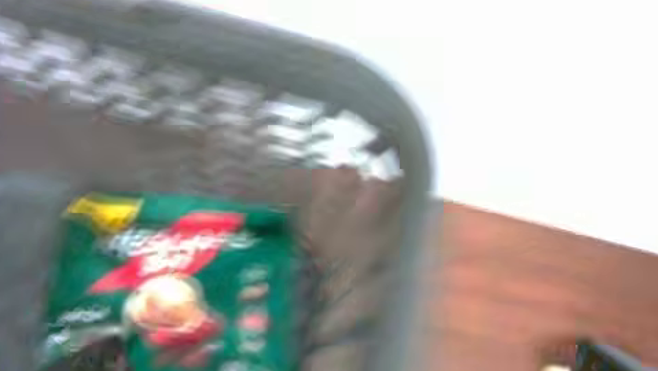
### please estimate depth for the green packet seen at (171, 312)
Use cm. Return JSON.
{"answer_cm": 38.8}

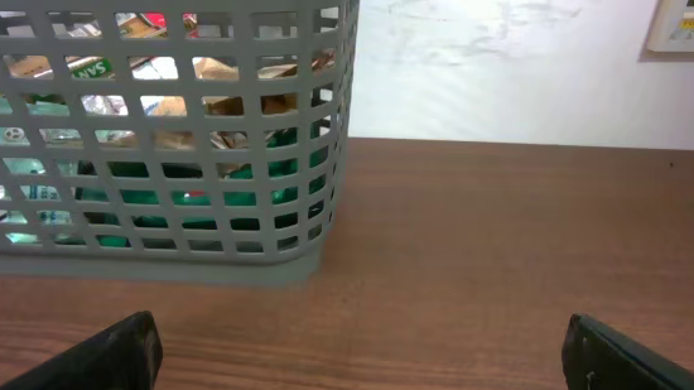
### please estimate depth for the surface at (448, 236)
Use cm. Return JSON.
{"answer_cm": 40.6}

